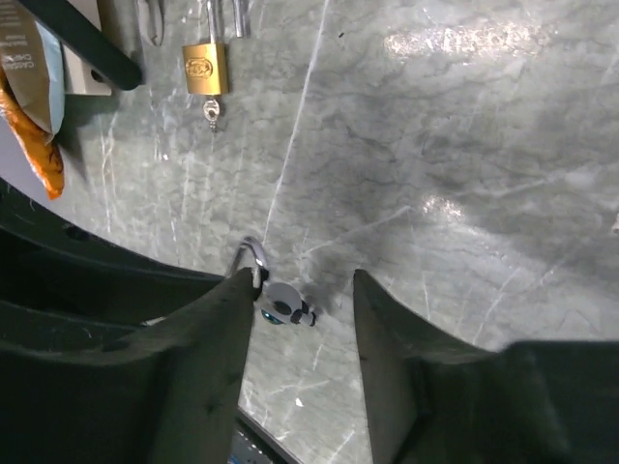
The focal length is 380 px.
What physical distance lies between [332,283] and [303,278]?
27 mm

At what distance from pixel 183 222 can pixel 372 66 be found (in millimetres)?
248

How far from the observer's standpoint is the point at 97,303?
0.590 ft

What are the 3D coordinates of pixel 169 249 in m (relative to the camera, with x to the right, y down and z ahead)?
(-0.155, 0.021, 0.401)

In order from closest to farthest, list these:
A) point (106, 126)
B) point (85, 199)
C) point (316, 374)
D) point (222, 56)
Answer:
1. point (222, 56)
2. point (316, 374)
3. point (106, 126)
4. point (85, 199)

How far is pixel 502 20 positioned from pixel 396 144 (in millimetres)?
65

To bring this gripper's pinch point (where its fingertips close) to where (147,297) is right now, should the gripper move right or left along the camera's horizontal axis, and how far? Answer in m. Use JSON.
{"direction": "left", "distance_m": 0.076}

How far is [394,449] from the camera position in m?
0.08

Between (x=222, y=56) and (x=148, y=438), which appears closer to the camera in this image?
(x=148, y=438)

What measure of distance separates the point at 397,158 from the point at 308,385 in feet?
0.65

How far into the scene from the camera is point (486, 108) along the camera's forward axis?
150 millimetres

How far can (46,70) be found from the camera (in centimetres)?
35.1

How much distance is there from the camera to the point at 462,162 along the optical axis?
16.3 cm

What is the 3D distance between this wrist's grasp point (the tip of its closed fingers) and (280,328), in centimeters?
16.3

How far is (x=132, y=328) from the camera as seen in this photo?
153mm

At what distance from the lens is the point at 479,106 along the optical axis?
0.15 metres

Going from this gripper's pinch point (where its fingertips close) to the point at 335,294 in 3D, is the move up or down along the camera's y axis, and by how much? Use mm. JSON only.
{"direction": "down", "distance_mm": 23}

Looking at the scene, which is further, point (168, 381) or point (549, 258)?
point (549, 258)

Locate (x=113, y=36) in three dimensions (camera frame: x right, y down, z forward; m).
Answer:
(-0.185, -0.177, 0.342)

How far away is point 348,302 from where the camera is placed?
0.780 ft

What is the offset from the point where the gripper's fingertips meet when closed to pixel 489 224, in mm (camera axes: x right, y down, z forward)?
(80, -21, 14)

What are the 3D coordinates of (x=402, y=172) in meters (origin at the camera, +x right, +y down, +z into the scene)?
(0.042, -0.028, 0.184)

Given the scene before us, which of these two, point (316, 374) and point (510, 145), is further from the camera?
point (316, 374)

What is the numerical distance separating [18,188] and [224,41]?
27.01 inches

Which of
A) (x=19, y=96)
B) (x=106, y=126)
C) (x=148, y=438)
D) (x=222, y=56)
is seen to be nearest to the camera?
(x=148, y=438)

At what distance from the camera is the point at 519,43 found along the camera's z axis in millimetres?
136

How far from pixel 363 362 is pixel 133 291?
114 millimetres
